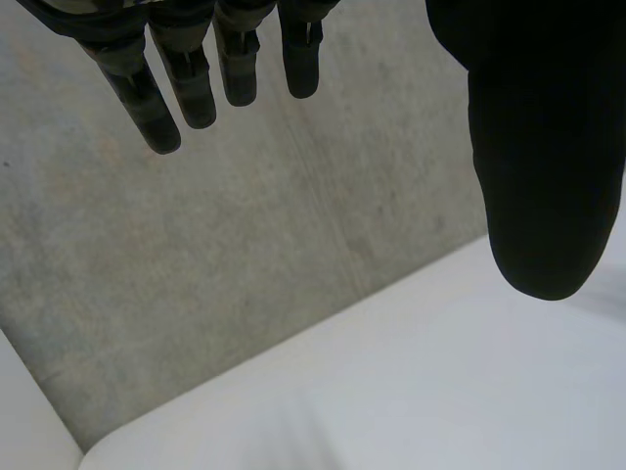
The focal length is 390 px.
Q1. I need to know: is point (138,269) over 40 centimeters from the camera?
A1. Yes

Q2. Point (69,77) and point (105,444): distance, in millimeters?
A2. Approximately 603 millimeters

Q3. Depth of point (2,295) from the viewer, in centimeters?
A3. Approximately 60.5 centimeters

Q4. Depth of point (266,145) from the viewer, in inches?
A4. Approximately 27.0 inches

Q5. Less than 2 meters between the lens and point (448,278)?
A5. Yes

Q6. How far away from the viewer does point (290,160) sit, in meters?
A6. Approximately 0.701 meters

